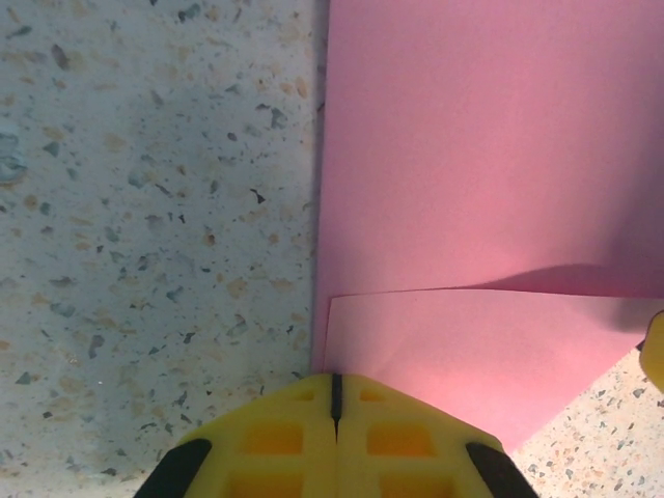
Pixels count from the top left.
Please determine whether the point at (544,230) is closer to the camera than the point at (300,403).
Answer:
no
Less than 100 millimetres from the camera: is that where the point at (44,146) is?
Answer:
yes
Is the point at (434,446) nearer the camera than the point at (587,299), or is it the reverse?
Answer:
the point at (434,446)
